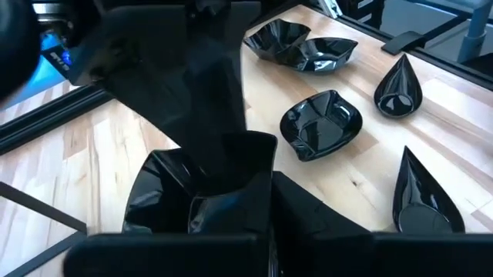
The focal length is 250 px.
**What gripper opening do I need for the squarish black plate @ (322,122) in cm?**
8.9

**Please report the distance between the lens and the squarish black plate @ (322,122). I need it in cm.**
29.5

